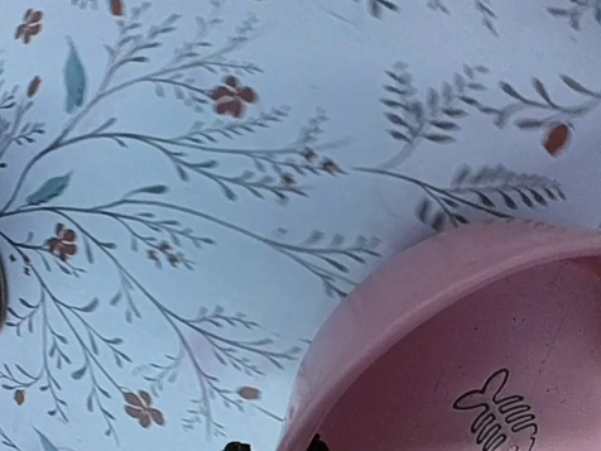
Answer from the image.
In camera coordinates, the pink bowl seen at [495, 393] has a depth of 10.8 cm.
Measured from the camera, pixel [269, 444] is 14.3 cm away.
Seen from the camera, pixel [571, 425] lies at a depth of 10.6 cm.
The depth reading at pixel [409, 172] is 12.4 cm.
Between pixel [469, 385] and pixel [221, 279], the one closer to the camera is pixel [469, 385].
